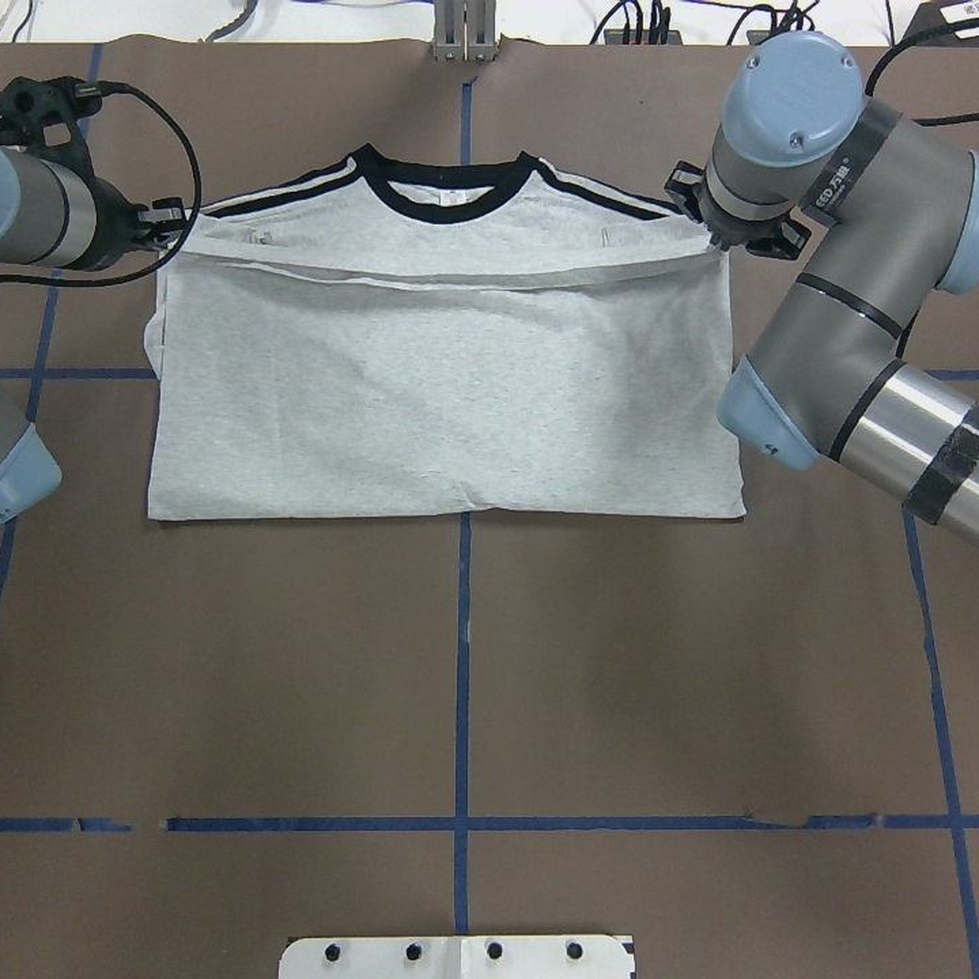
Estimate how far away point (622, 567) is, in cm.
83.2
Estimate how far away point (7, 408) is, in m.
0.639
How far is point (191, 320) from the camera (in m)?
0.887
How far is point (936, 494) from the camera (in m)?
0.567
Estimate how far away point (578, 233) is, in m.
0.948
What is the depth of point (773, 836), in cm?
75.9
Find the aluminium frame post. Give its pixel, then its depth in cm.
(465, 30), 99.1 cm
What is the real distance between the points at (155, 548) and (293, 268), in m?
0.292
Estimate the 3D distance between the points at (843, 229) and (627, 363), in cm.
30.9
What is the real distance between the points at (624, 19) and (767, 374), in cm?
74.9
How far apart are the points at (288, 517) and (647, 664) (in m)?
0.339
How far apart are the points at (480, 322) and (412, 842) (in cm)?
47.0
